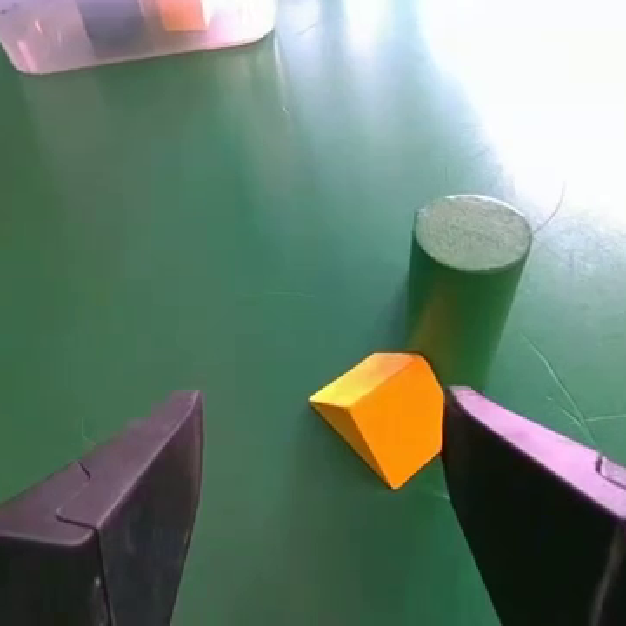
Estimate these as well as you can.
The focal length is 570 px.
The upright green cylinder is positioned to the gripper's right.
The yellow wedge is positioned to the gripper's right.
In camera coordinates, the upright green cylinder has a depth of 143 mm.
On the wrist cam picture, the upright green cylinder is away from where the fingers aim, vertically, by 19 mm up.
